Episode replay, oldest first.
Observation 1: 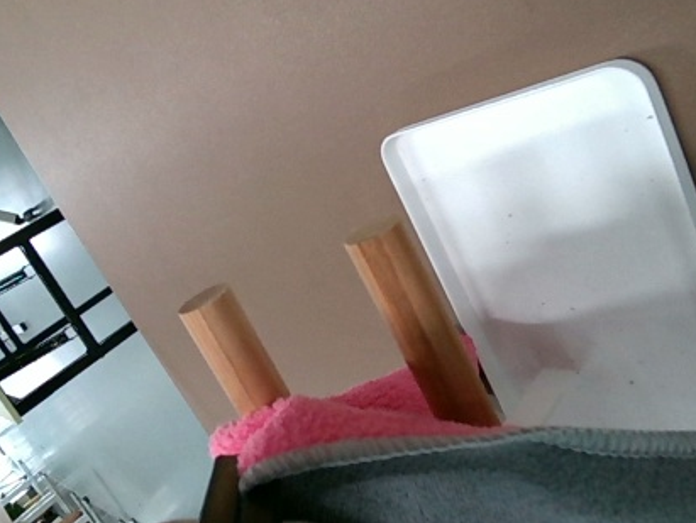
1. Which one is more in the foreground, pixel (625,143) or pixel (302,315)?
pixel (625,143)
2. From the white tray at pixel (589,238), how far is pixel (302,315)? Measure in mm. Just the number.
180
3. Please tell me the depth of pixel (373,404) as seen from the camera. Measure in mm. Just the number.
177
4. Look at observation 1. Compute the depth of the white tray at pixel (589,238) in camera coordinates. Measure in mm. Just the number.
221
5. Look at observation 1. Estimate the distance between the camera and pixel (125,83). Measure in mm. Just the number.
348
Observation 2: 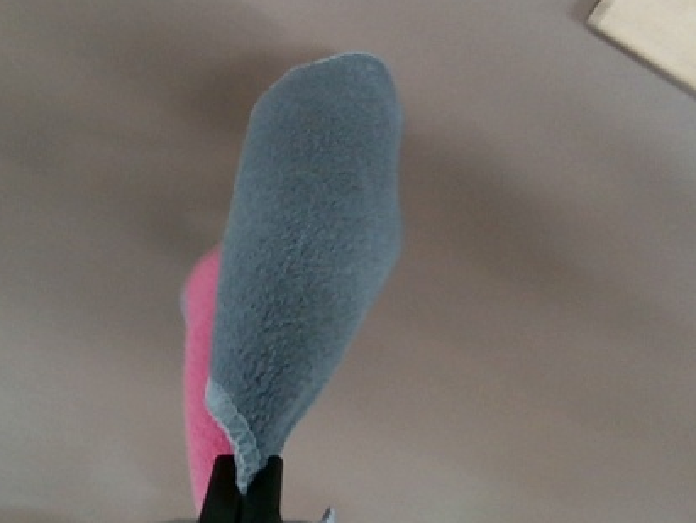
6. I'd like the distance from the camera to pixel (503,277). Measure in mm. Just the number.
543
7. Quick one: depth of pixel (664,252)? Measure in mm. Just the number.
556
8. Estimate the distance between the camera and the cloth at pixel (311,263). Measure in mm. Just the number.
159
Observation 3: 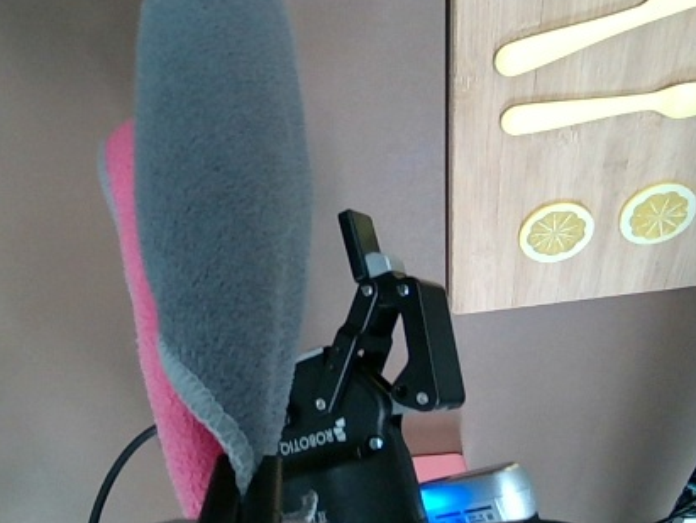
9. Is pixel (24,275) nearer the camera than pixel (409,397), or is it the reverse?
pixel (409,397)
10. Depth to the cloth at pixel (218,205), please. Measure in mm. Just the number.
163
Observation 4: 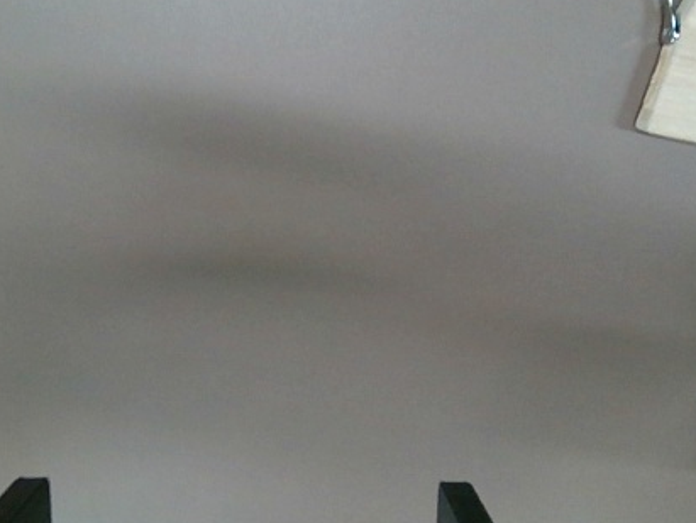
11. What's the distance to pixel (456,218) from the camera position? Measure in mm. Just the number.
486
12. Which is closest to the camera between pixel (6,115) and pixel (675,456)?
pixel (6,115)
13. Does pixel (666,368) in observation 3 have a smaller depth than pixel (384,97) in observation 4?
no
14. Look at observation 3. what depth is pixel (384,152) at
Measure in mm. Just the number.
487
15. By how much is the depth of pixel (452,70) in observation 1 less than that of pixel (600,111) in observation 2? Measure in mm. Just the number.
262
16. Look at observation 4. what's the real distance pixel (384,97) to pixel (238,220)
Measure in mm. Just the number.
133
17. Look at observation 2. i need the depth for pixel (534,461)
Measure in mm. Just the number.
657
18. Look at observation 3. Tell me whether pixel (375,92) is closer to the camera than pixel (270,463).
no
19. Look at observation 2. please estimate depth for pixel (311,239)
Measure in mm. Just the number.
162
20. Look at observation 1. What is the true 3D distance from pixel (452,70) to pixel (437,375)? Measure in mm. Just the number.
112
